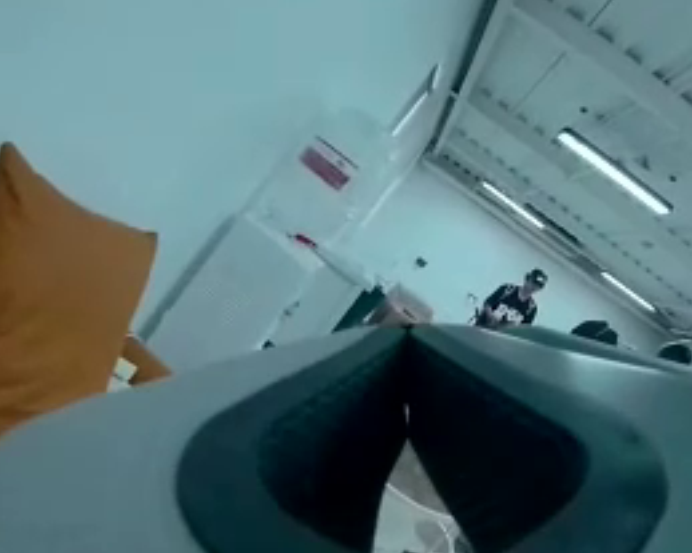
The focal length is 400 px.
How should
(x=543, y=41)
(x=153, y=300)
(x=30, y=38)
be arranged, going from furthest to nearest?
(x=543, y=41) → (x=153, y=300) → (x=30, y=38)

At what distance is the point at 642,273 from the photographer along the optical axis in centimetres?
459.8

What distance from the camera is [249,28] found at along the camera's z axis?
0.748 m

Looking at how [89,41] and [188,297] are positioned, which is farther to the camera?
[188,297]

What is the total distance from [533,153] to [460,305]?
204.8cm

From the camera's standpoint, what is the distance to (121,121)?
661 mm

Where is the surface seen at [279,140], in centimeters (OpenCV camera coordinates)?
(-23.8, -45.3, 133.0)

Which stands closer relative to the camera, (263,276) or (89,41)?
(89,41)

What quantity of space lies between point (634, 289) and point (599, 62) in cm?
370.8

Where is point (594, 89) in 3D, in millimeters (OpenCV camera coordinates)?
(1978, -1366, 2571)

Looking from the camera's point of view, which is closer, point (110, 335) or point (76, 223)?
point (76, 223)

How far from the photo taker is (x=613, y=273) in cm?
469.0

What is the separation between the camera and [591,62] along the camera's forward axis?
7.067 feet

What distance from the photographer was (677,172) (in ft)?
8.938

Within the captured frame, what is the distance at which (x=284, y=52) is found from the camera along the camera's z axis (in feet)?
3.082

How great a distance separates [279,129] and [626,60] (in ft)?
8.240

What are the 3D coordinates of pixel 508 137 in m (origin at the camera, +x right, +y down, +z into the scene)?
(1.771, -1.434, 3.958)

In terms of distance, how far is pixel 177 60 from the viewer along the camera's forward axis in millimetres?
655

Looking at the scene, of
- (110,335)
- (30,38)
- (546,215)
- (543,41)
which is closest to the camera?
(30,38)

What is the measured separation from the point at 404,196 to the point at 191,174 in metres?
4.153

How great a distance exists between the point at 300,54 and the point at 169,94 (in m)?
0.464

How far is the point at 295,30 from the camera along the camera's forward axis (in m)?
0.897

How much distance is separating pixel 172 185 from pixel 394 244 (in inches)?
163.56
